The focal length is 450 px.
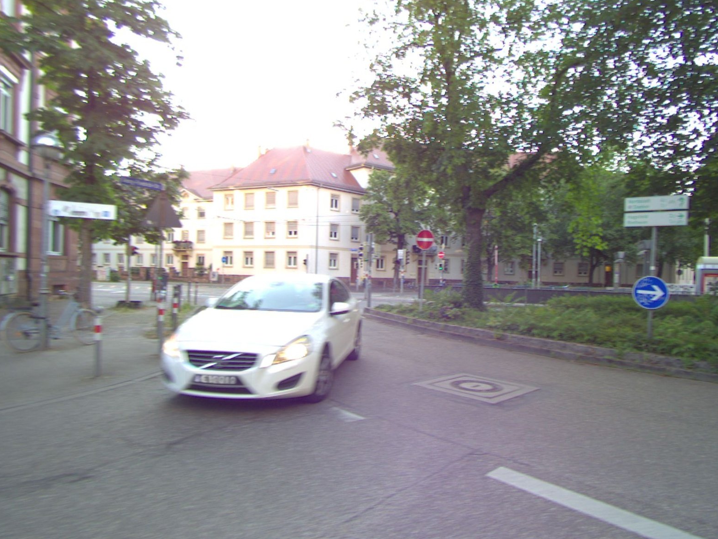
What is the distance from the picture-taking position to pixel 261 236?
48.0 metres

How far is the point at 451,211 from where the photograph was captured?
15.2m

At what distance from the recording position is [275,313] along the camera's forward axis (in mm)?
5414

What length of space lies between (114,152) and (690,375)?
10.5 metres

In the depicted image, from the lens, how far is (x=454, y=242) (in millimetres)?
57367

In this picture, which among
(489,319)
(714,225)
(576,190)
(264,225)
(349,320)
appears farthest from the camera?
(264,225)

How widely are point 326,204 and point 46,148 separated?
4029 cm

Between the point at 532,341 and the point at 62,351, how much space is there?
8.84 m

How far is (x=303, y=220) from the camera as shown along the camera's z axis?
46142 millimetres

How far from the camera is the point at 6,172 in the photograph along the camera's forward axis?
15.3m

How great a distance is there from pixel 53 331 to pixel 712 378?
11.0 metres

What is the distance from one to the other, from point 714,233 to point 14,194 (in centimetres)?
2048

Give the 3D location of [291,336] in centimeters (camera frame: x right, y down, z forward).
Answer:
(-75, 71, 498)

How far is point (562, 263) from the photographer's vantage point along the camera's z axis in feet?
192

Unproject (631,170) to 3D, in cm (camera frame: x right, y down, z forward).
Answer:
(783, -272, 1300)

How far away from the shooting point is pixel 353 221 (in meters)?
50.3

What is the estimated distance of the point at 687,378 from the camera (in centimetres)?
712

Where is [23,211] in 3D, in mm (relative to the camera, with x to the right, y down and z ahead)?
(-12363, -2033, 16771)

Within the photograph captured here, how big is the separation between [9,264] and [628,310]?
17.9 meters

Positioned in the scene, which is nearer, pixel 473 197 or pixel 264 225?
pixel 473 197

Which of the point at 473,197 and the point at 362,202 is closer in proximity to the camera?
the point at 473,197

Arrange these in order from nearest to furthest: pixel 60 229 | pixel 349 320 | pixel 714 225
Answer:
pixel 349 320 < pixel 714 225 < pixel 60 229

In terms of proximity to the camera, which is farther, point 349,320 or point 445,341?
point 445,341
